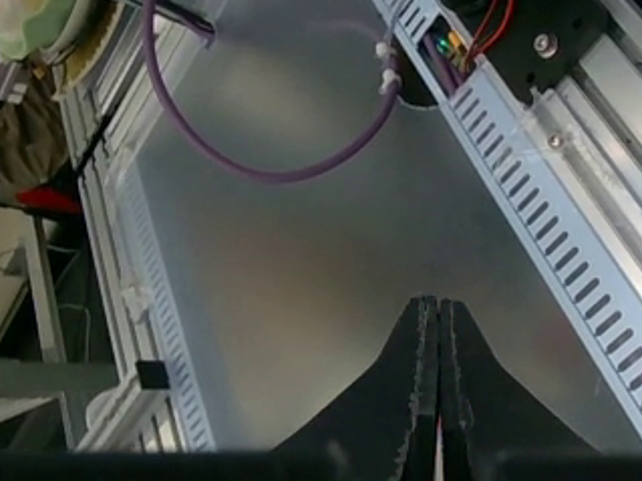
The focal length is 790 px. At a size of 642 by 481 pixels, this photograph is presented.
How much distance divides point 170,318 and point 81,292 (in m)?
2.300

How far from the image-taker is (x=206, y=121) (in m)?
0.750

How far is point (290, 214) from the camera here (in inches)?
24.46

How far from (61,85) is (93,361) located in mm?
1916

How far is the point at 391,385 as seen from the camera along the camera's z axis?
10.1cm

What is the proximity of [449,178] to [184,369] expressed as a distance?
0.339 meters

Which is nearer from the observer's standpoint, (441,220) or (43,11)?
(441,220)

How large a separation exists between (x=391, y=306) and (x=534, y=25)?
200 mm

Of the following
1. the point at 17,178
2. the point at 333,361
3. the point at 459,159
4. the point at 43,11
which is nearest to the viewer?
the point at 459,159

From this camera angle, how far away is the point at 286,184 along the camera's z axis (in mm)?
630

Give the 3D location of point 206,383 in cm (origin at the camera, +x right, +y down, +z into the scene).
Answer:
(-9.3, 11.9, 68.7)

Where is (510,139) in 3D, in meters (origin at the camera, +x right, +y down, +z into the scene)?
(0.111, -0.059, 0.451)

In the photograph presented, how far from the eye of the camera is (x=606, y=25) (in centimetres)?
40.6

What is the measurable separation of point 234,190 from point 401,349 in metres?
0.586

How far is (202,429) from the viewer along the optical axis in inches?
26.89

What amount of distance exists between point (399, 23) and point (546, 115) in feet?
0.519

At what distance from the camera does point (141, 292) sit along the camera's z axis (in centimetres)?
80.3

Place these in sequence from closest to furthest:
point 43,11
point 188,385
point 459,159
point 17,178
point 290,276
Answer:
1. point 459,159
2. point 290,276
3. point 188,385
4. point 43,11
5. point 17,178

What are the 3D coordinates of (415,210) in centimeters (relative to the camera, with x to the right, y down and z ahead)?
(6.2, -2.0, 50.9)

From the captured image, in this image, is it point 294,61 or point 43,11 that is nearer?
point 294,61

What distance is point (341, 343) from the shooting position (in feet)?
1.810

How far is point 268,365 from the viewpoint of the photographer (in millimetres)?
618

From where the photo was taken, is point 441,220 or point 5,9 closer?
point 441,220
